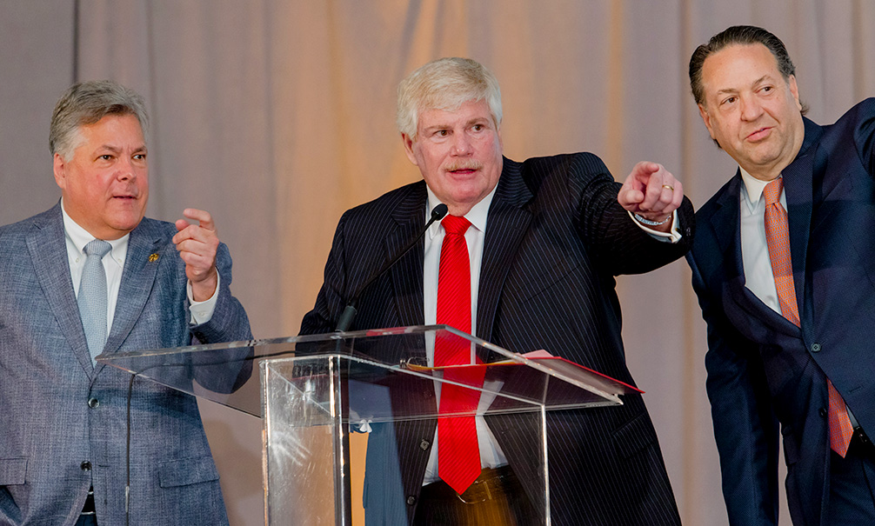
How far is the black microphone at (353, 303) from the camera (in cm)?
585.9
